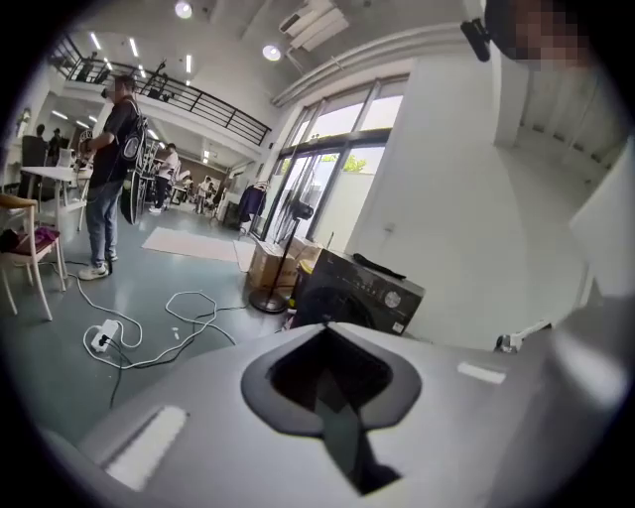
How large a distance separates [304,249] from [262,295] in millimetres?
719

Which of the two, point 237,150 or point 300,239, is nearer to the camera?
point 300,239

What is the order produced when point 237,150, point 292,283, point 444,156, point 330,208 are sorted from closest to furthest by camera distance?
point 444,156, point 292,283, point 330,208, point 237,150

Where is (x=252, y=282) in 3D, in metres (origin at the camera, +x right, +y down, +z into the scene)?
(-0.833, 0.358, 1.741)

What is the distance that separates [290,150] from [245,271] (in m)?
3.247

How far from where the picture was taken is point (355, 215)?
1958 millimetres

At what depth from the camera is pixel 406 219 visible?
1.254 meters

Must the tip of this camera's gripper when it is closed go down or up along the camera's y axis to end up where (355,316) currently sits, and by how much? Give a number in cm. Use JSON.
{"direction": "down", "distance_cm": 24.4}

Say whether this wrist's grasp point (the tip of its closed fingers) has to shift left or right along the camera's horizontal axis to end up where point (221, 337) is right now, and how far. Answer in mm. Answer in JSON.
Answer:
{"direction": "left", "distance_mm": 688}

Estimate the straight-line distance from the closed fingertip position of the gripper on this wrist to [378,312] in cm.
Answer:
58.7

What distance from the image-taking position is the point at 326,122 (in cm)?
275.0

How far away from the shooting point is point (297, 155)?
319.0 cm

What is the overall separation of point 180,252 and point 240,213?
2135mm

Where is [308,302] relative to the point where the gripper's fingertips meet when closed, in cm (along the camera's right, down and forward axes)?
(-8.1, 24.6, 78.1)

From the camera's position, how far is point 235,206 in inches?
148.40

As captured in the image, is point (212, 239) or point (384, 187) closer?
point (384, 187)

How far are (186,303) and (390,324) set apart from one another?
56.58 inches

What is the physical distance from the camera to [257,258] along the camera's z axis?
176.4cm

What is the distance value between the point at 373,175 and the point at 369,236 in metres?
1.020

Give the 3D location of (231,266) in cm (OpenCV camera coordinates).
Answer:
(-120.8, 17.8, 187.4)

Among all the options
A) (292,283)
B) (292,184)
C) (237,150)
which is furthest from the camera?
(237,150)

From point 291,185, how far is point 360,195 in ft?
6.056

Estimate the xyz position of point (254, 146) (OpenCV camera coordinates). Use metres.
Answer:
(-1.984, -3.257, 3.762)

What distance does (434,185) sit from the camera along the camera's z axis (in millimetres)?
1103

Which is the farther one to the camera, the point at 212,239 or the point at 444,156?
the point at 212,239

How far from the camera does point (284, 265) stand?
1743mm

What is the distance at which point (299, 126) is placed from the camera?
3.501 metres
